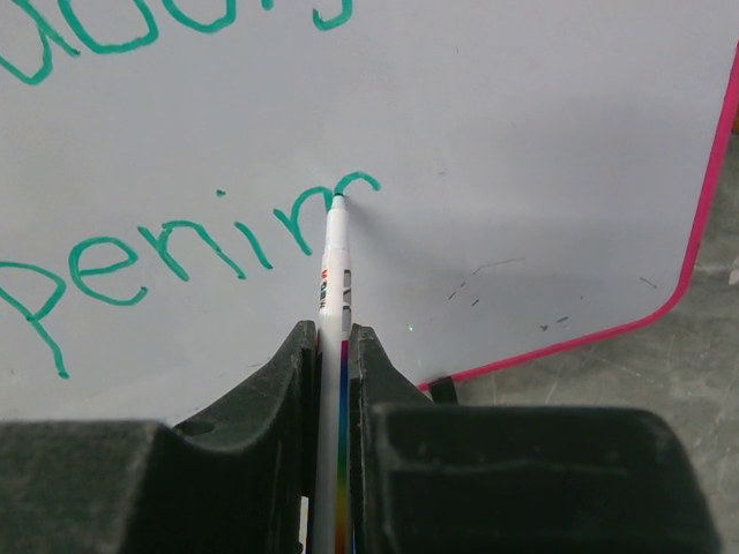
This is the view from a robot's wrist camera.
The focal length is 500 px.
In terms of distance to the camera, between pixel (x=127, y=314) and pixel (x=583, y=136) the larger belongs to pixel (x=127, y=314).
From pixel (x=299, y=186) to pixel (x=583, y=136) it is 0.10 m.
Between pixel (x=695, y=163) and pixel (x=467, y=137), the distance is 0.09 m.
The direct distance between pixel (x=341, y=291) and pixel (x=68, y=257) works out to 0.11 m.
The distance from the camera to pixel (x=467, y=137) is 0.17 m.
